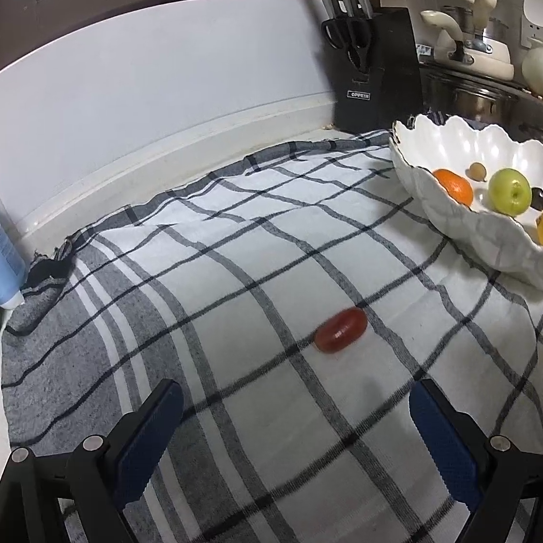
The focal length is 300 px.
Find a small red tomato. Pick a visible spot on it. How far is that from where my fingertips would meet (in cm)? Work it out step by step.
Where the fingertips would meet: pixel (295, 376), depth ~ 13.1 cm
Small red tomato: pixel (343, 327), depth ~ 16.4 cm
Forward = object depth - fingertip depth = 16.4 - 13.1 = 3.3 cm
Right of the fingertips ~ 2.7 cm
Down from the fingertips ~ -1.9 cm
Distance = sqrt(forward**2 + right**2 + down**2) = sqrt(3.3**2 + 2.7**2 + (-1.9)**2) = 4.7 cm
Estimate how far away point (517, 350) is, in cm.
15.2
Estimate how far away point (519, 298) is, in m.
0.178
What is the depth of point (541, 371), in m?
0.138
